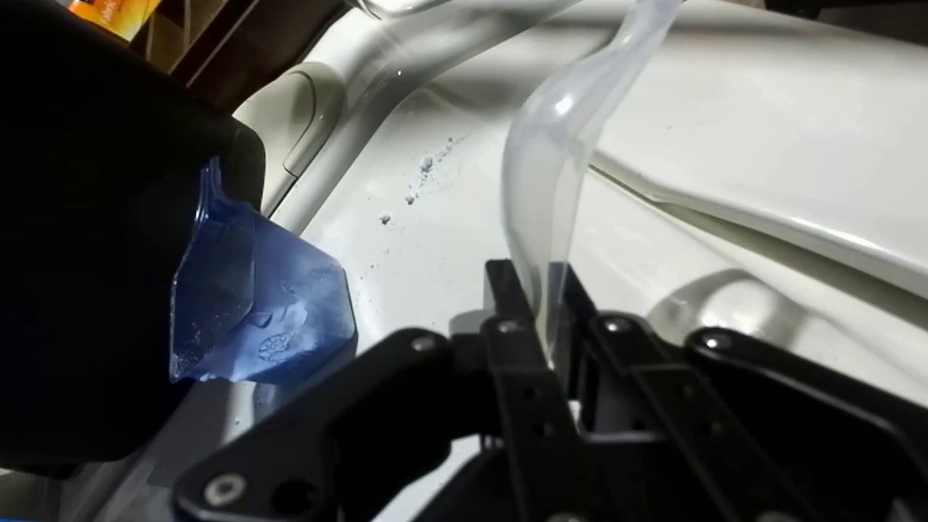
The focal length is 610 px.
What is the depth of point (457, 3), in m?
0.415
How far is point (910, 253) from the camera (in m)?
0.174
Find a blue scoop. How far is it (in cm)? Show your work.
Position in the image: (304, 307)
Edges: (177, 270), (346, 276)
Size in the image = sqrt((346 - 177)^2 + (276 - 270)^2) = 169 px
Actual size ≈ 8.5 cm
Depth = focal length * actual size / size in the image = 610 * 8.5 / 169 = 30.7 cm
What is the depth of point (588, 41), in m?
0.327
